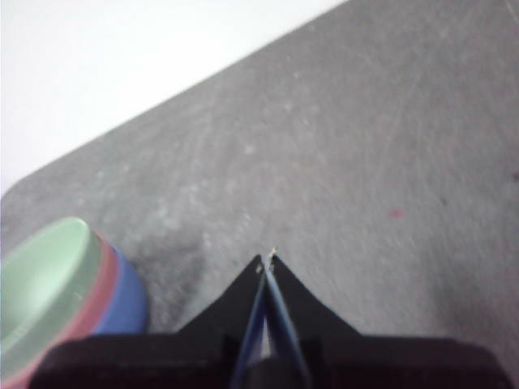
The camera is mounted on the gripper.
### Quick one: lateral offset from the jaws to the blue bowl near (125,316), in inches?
My estimate is 4.7 inches left.

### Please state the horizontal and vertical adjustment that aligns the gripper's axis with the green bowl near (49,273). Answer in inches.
It's 8.8 inches left and 5.6 inches down in the gripper's frame.

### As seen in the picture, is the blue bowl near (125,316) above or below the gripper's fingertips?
In the picture, the blue bowl near (125,316) is below the gripper's fingertips.

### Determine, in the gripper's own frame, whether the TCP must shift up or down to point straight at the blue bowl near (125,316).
For pointing at the blue bowl near (125,316), the required vertical shift in the gripper's own frame is down.

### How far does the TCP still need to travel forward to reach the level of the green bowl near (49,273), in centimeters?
21.1 centimeters.

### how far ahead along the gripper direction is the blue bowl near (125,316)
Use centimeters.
The blue bowl near (125,316): 13.9 centimeters.

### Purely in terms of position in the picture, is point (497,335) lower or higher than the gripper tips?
Point (497,335) is lower in the picture.

